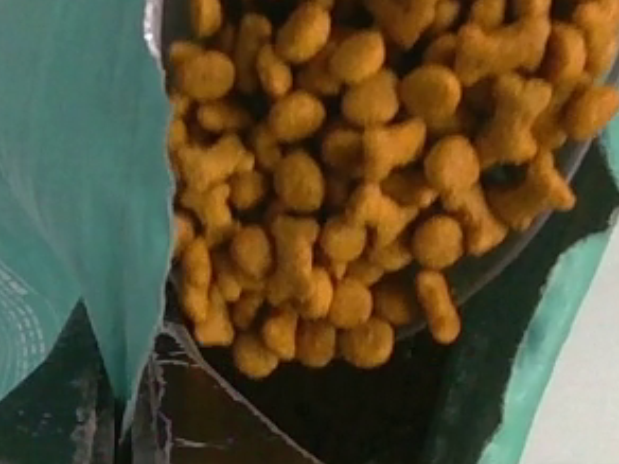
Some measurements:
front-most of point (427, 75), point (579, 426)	Point (427, 75).
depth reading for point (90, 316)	12 centimetres.
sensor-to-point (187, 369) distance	10 centimetres.
